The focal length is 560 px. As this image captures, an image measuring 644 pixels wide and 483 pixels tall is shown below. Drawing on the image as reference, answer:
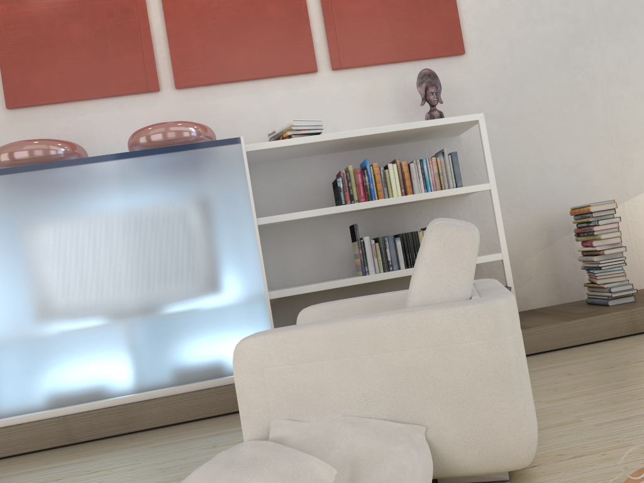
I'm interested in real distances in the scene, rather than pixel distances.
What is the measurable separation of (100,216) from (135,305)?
537mm

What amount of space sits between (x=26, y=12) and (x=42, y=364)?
2.37 m

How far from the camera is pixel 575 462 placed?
5.90 feet

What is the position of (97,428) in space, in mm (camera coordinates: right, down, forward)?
(-1222, 1019, 3039)

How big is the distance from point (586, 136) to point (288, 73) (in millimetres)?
2298

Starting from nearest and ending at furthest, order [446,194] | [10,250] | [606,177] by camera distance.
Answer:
[10,250] → [446,194] → [606,177]

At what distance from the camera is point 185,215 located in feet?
10.4

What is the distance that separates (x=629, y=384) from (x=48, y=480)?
2641mm

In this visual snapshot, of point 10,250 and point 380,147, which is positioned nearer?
point 10,250

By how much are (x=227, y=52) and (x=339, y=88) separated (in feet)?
2.70

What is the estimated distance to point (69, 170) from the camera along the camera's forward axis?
123 inches

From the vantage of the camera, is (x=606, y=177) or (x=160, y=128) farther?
(x=606, y=177)

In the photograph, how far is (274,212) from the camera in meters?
3.92

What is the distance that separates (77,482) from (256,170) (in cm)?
224

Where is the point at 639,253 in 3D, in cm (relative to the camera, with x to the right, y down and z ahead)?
(241, 9, 424)

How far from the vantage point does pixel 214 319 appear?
125 inches

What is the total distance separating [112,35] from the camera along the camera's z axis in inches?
150

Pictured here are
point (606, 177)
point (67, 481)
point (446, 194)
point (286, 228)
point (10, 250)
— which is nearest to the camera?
point (67, 481)

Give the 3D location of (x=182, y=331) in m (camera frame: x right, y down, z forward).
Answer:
(-0.79, 0.51, 3.15)

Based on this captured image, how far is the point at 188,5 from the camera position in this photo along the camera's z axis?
153 inches

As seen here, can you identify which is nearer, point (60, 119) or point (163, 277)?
point (163, 277)

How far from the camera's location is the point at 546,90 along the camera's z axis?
4.22m

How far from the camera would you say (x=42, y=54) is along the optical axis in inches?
148
